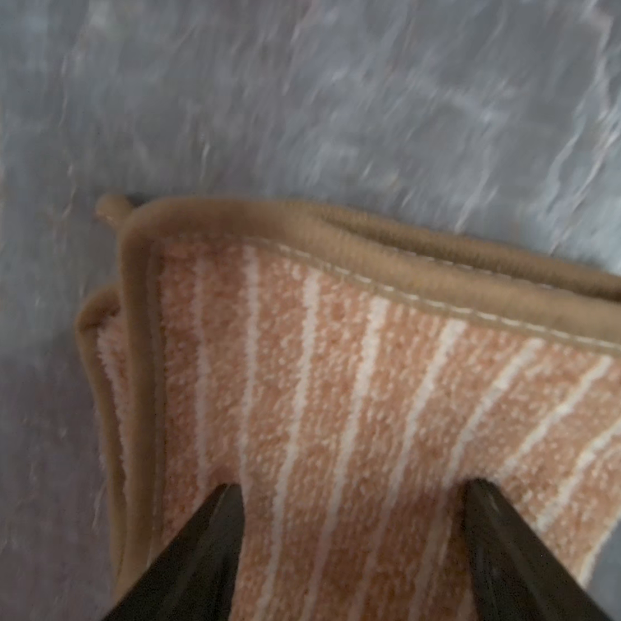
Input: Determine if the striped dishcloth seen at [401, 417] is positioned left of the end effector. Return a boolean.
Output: false
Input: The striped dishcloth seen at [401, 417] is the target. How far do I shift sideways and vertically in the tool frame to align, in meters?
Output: 0.011 meters to the right; 0.020 meters up
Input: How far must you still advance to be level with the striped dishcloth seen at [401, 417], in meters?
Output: about 0.006 meters
